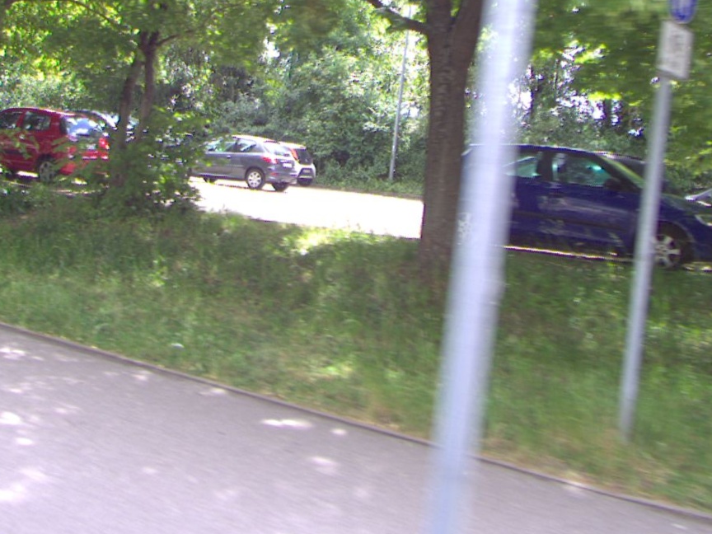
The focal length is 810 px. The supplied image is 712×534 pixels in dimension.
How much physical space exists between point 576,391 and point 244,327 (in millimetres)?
2884

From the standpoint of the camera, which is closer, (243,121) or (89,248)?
(89,248)

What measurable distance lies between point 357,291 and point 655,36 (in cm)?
411

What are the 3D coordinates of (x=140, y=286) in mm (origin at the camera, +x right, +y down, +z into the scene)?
(-2408, 218, 8887)

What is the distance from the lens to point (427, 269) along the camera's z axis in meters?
8.89

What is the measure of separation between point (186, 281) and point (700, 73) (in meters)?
5.52

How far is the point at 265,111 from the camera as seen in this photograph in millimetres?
31374

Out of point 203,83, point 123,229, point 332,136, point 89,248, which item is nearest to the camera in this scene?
point 89,248

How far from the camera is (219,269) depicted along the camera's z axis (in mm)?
9510

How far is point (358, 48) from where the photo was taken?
32.9m

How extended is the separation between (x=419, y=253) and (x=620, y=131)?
22.3 metres

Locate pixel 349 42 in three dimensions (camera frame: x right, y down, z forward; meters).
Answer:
(-0.28, -8.60, 32.01)

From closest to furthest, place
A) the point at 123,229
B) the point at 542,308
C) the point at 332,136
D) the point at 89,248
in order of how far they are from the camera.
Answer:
the point at 542,308 → the point at 89,248 → the point at 123,229 → the point at 332,136

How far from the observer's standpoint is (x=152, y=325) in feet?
22.5

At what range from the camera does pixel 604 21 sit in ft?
14.6

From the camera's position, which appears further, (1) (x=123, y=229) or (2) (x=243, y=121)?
(2) (x=243, y=121)

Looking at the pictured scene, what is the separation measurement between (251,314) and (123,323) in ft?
5.28

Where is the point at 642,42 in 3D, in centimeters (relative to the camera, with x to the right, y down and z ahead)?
(191, -147, 568)

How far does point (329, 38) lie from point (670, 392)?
12.2ft

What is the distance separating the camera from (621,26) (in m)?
4.39

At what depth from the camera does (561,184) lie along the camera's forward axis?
11237 millimetres

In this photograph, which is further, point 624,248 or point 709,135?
point 624,248

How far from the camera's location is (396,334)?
24.8 feet
